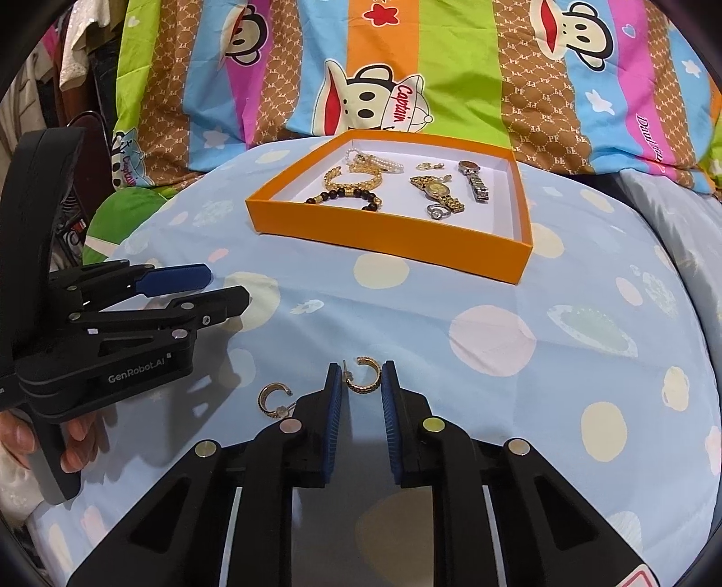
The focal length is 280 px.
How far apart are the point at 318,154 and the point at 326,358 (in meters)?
0.232

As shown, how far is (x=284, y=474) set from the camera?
0.061 m

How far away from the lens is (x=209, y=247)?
22.1 centimetres

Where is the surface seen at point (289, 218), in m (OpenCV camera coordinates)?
(-0.053, -0.063, 0.194)

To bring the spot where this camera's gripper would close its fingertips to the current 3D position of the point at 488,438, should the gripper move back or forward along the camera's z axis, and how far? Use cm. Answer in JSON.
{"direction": "back", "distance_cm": 2.5}

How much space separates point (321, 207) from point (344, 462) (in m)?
0.150

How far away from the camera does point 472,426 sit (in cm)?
10.9

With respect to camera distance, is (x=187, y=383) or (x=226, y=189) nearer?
(x=187, y=383)

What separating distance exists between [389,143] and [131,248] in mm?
349

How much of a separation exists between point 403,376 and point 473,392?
0.035 meters

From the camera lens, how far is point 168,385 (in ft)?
0.440

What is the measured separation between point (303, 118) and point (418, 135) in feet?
0.929

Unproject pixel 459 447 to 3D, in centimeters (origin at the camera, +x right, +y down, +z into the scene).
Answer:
(2.7, 4.1, 6.8)

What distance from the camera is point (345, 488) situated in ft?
0.319

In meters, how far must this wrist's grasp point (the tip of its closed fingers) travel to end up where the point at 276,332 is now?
0.059

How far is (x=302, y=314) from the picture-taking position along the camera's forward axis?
0.522 ft

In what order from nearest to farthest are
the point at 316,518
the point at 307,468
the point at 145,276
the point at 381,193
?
the point at 307,468
the point at 316,518
the point at 145,276
the point at 381,193

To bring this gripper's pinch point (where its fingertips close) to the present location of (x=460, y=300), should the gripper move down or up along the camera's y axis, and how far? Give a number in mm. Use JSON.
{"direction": "up", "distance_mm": 39}

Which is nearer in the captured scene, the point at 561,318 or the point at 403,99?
the point at 561,318

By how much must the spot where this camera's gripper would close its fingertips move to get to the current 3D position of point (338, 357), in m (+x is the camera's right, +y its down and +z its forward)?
(-0.013, -0.010, 0.010)

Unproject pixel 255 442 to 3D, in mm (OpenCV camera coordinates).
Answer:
(-31, 40, 70)

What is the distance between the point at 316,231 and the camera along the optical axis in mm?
195

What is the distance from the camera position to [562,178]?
27.3 cm

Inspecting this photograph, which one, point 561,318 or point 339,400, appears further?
point 561,318

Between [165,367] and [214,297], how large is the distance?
59mm

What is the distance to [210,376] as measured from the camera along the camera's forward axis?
138 millimetres

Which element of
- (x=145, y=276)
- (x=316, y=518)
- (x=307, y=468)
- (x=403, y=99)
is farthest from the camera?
(x=403, y=99)
